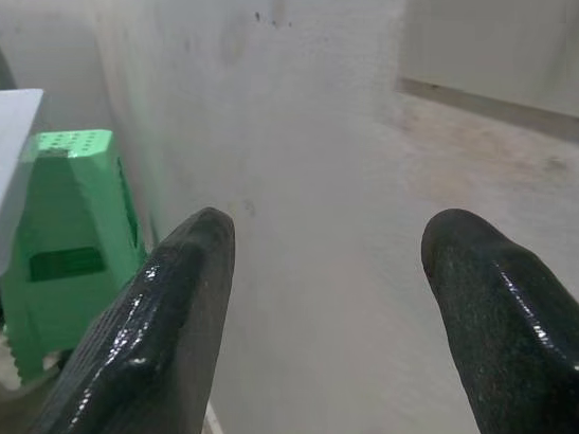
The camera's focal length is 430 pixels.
1. Under 20 inches from the camera, pixel <267, 112>?
yes
2. Under 4 inches from the camera, pixel <415, 148>?
no
3. Under 7 inches from the camera, pixel <343, 42>?
no
4. Under 11 inches from the camera, pixel <5, 194>?
no
5. Under 4 inches from the camera, pixel <503, 118>?
no
6. Under 3 inches from the camera, pixel <538, 43>?
no
7. Measure how far pixel <5, 194> and pixel <415, 148> are from each other. Tell me briefly.
About 15.2 inches, straight-line.
8. Could you check if pixel <369, 8> is closer to the camera than 18 inches?
yes
